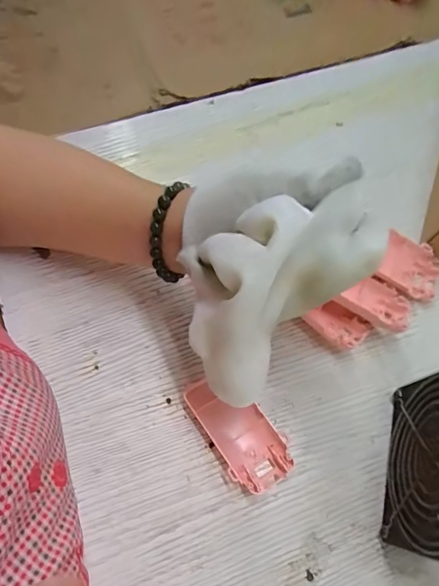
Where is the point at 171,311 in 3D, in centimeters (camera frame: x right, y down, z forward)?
(-4.3, 1.9, 34.6)

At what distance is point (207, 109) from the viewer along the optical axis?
450 millimetres

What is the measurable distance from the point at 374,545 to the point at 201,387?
0.574 ft

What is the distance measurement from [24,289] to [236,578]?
0.29 meters

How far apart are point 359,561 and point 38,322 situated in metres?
0.31

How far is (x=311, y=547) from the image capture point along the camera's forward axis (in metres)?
0.27

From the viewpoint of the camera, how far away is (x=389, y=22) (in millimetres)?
553

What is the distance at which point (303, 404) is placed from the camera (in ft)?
1.07

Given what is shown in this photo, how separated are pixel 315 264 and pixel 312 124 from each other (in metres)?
0.29

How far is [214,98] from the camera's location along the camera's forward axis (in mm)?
456

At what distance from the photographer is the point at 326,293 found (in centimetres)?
24.0

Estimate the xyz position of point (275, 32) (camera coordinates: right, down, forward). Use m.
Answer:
(0.058, -0.280, 0.499)

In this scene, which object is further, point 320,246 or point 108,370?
point 108,370

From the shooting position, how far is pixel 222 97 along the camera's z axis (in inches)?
18.06

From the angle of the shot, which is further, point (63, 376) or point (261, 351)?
point (63, 376)

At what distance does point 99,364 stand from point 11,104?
0.29m

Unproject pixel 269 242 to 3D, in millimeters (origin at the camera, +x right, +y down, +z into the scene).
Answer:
(24, -23, 209)

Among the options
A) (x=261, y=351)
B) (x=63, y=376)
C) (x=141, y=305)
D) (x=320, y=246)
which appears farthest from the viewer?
(x=141, y=305)

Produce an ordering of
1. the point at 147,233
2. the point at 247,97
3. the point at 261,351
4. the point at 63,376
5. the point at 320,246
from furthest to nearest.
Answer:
1. the point at 247,97
2. the point at 63,376
3. the point at 147,233
4. the point at 261,351
5. the point at 320,246

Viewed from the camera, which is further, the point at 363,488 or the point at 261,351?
the point at 363,488

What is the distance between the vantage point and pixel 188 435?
301mm

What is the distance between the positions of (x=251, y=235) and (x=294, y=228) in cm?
2.2

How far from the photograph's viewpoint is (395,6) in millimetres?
565
